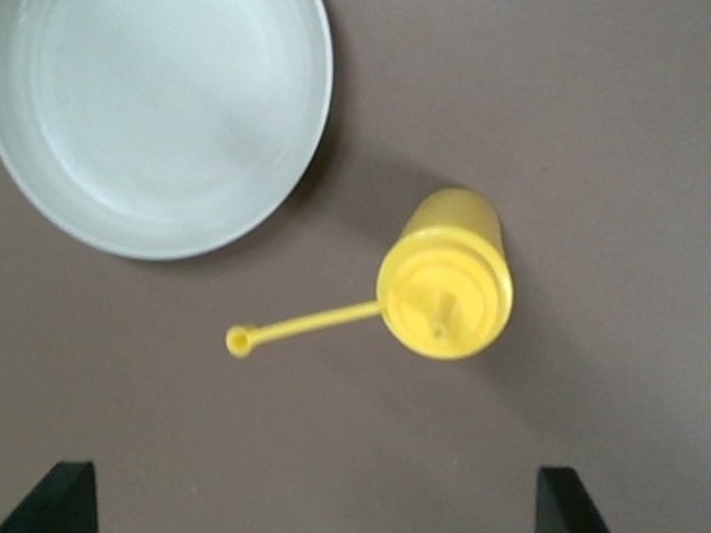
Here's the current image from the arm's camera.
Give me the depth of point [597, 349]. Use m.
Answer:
0.392 m.
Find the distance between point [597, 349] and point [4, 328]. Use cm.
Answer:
34.6 cm.
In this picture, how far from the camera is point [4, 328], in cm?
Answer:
46.2 cm.
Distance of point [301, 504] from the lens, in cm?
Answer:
44.4 cm.
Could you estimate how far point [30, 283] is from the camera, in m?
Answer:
0.453 m.
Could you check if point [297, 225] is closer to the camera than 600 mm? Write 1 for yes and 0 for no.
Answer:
1
